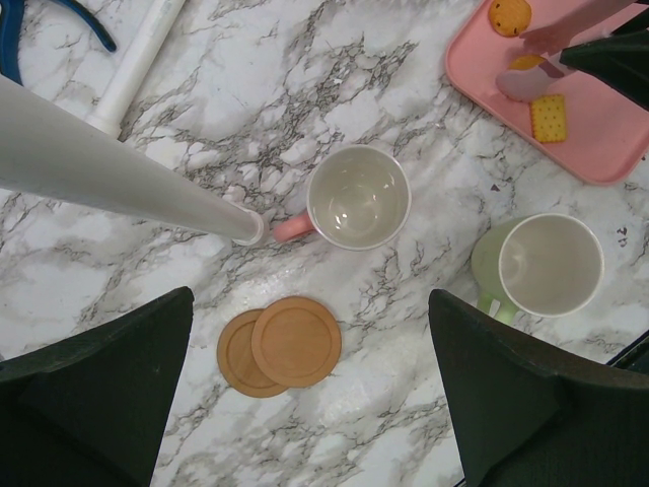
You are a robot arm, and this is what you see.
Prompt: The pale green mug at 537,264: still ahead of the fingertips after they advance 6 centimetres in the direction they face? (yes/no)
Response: yes

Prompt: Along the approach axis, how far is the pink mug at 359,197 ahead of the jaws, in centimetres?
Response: 21.5 centimetres

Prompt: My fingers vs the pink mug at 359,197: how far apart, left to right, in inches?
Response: 1.5 inches to the right

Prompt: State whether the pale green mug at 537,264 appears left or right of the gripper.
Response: right

